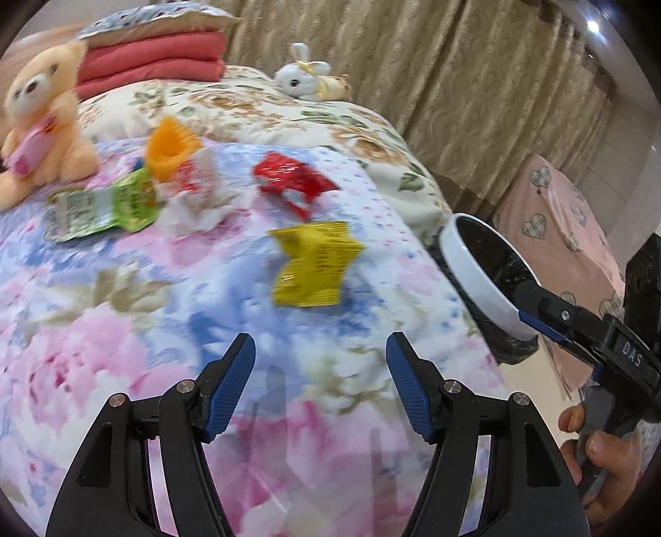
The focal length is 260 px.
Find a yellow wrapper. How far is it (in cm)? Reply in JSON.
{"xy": [316, 264], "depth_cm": 16.6}
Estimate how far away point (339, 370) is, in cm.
15.1
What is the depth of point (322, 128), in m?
0.469
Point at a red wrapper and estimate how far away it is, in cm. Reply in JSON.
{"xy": [289, 182], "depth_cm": 23.5}
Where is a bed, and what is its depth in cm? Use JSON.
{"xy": [124, 331], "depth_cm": 12.4}
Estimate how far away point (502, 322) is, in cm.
21.2
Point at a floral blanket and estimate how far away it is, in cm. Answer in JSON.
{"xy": [207, 289], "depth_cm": 16.7}
